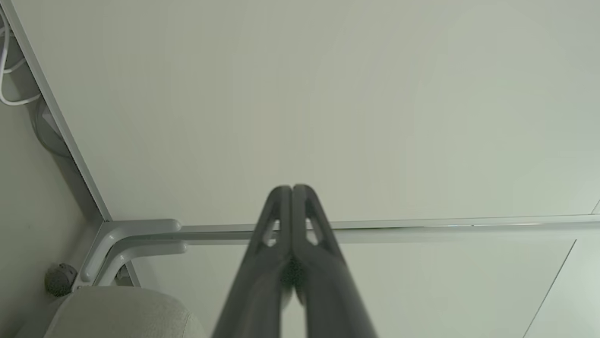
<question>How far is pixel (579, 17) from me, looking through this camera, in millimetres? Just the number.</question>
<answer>608</answer>
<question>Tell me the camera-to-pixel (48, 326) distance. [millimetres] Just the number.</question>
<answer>606</answer>
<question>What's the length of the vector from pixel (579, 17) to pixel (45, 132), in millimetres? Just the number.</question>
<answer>1033</answer>
